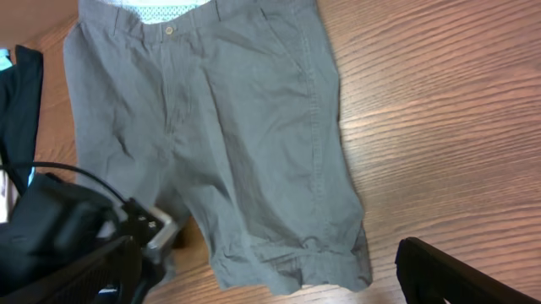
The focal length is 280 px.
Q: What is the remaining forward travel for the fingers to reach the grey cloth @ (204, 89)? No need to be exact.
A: 40 cm.
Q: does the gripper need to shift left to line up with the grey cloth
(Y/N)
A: Y.
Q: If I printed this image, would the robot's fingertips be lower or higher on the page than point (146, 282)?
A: Higher.
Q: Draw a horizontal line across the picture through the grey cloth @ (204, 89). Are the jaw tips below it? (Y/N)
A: Y.
